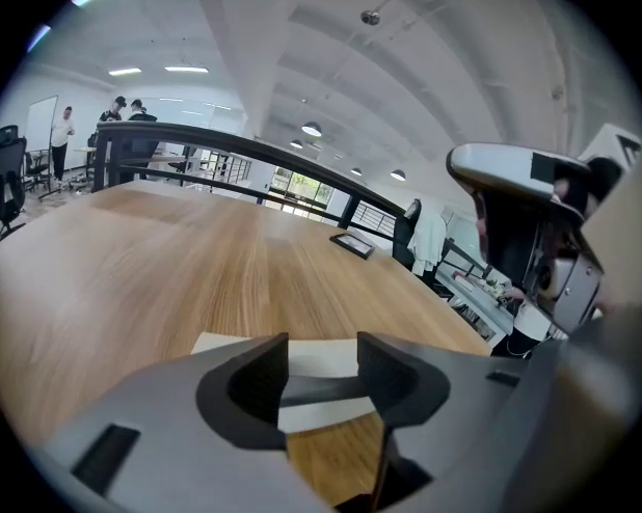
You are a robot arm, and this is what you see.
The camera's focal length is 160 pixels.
> which one closer to camera, pixel (277,284) or pixel (218,198)?
Options: pixel (218,198) | pixel (277,284)
pixel (277,284)
> How far off is the black railing at (218,145) from whoever took this picture?
Options: 54.3 centimeters | 25.1 centimeters
54.3 centimeters
> Distance from camera: which is greater, pixel (255,257) or pixel (201,135)?
Options: pixel (255,257) | pixel (201,135)
pixel (201,135)
> Please tell me the depth of pixel (275,117) as seen from the camera.
Options: 209.3 centimeters | 440.5 centimeters | 303.6 centimeters
440.5 centimeters
